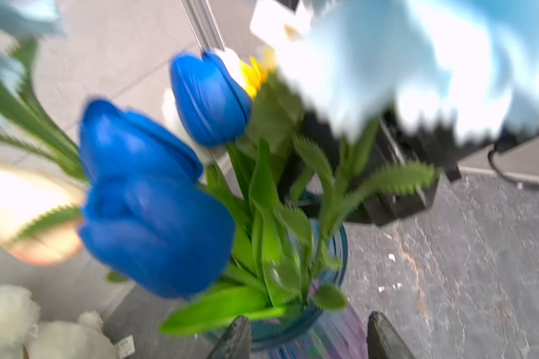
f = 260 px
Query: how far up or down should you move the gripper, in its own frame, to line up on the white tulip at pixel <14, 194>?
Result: up by 3.9 cm
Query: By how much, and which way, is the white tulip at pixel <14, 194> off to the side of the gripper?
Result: left by 11.2 cm
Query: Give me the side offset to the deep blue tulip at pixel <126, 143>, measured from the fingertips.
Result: left by 6.1 cm
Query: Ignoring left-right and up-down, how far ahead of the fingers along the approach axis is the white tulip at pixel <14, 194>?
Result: 2.6 cm
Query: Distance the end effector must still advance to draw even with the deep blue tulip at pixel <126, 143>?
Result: 2.3 cm
